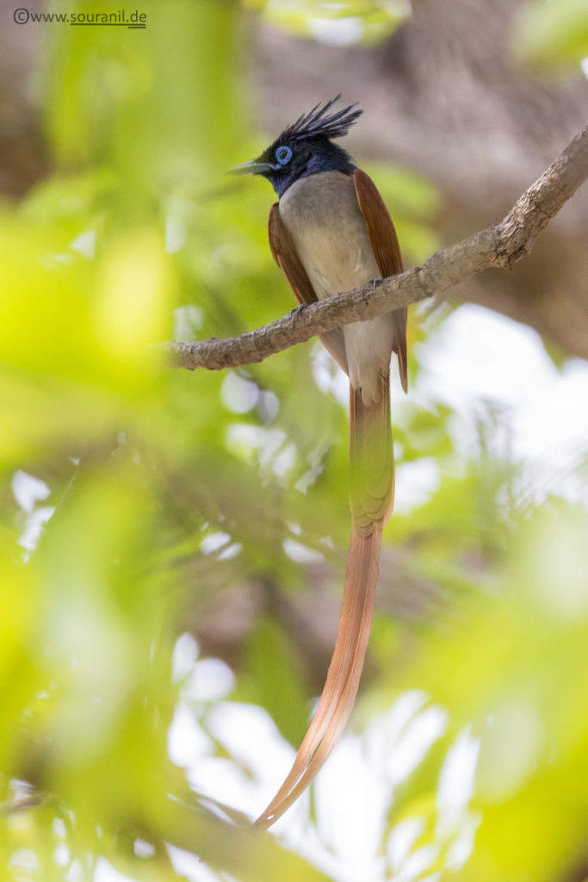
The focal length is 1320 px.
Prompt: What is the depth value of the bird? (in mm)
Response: 588 mm

